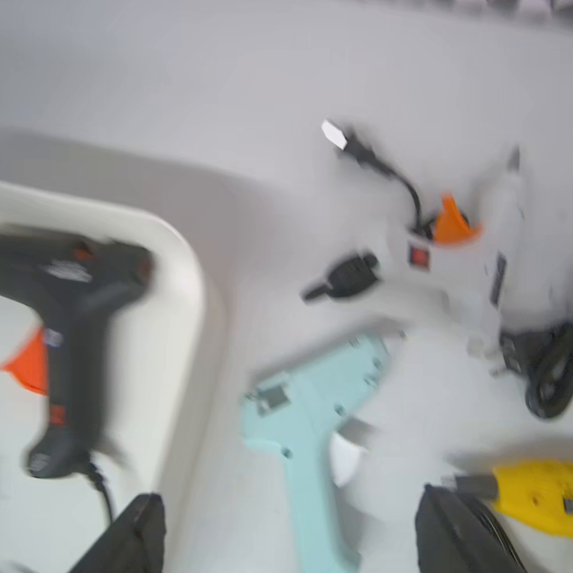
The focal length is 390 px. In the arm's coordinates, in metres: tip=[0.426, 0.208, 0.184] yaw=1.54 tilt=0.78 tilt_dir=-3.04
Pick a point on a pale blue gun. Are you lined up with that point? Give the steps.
Pale blue gun: at (301, 405)
Going straight down, the gripper lands at: (285, 443)
Error right in the image ≈ 0.010 m
Error up in the image ≈ 0.020 m
Image right, in the arm's axes = (cos(yaw), sin(yaw)) = (cos(1.54), sin(1.54)) = (0.031, 1.000)
Image up, in the arm's axes = (-sin(yaw), cos(yaw)) = (-1.000, 0.031)
Move = error right × image right + error up × image up = 0.010 × (0.031, 1.000) + 0.020 × (-1.000, 0.031) = (-0.020, 0.011) m
New position = tip + move = (0.426, 0.208) + (-0.020, 0.011) = (0.406, 0.219) m
Distance to move = √((-0.020)² + 0.011²) = 0.023 m
Lined up (within 0.02 m)? 0.023 ≥ 0.02, so no
